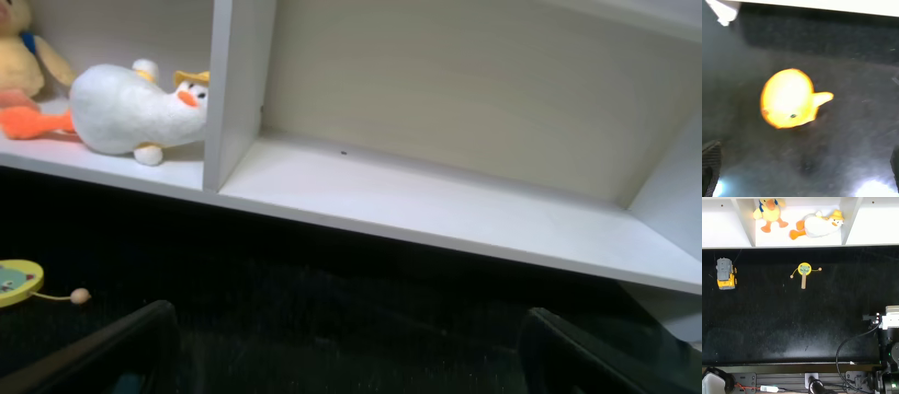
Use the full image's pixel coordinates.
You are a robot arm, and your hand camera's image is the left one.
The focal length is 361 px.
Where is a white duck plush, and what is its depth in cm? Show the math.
Position in the image: (139, 110)
Edges: (96, 150), (113, 66)
Size in the image = √((113 − 96)² + (150 − 66)²) = 86 px
True size ≈ 6.8 cm
Depth = focal length × true size ÷ size in the image = 361 × 6.8 ÷ 86 = 28.5 cm
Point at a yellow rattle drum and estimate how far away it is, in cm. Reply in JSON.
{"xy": [17, 278], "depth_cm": 26.7}
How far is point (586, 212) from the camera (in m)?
0.42
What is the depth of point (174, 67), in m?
0.40
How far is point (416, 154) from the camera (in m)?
0.45
